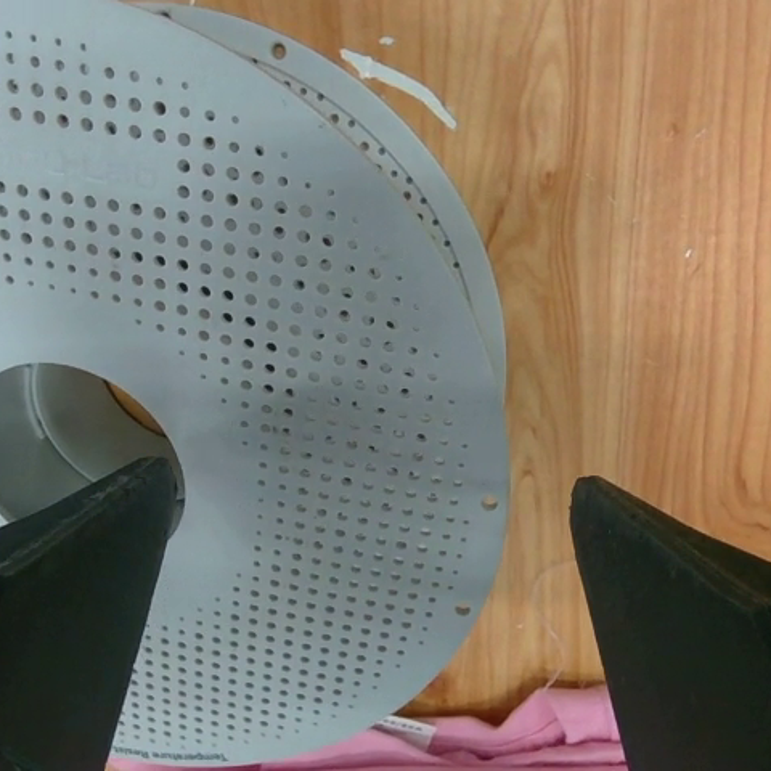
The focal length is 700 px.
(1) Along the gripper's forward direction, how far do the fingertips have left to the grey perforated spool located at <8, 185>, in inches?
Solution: The grey perforated spool located at <8, 185>: 1.2 inches.
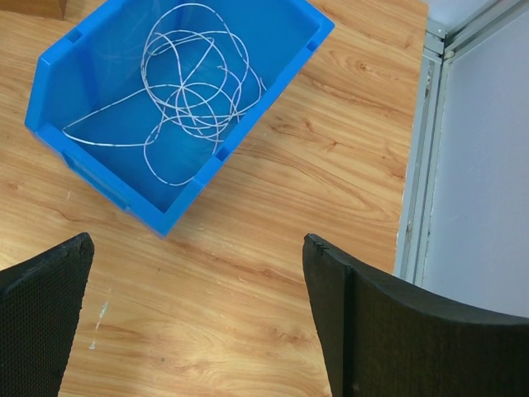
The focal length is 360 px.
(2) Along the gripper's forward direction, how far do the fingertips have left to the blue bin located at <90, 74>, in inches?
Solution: The blue bin located at <90, 74>: 7.8 inches.
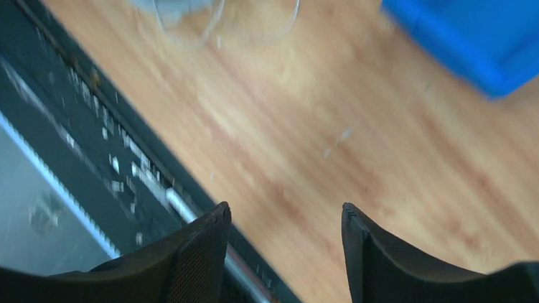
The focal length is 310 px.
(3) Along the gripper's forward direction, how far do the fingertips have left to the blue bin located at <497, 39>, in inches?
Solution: The blue bin located at <497, 39>: 9.6 inches.
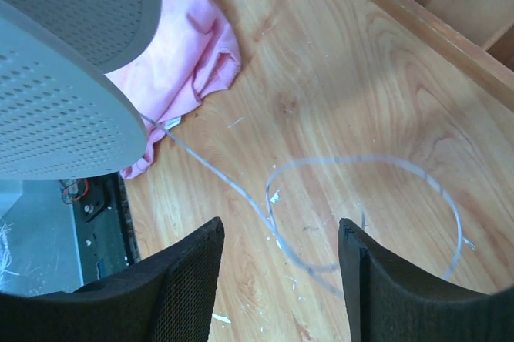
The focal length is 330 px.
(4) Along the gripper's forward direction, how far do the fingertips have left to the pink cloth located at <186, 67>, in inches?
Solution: The pink cloth located at <186, 67>: 9.5 inches.
